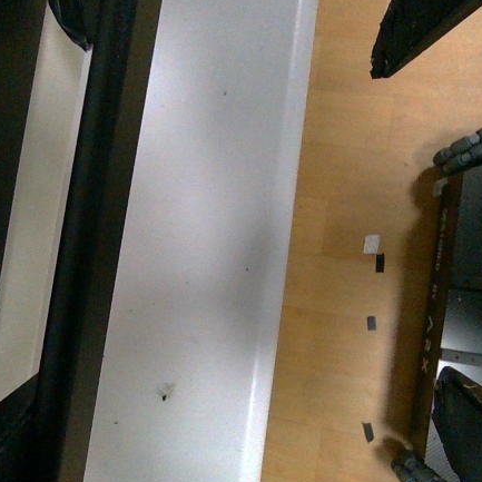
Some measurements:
Distance from the claw tips to the long black bar seen at 91,276 is estimated at 0.043m.
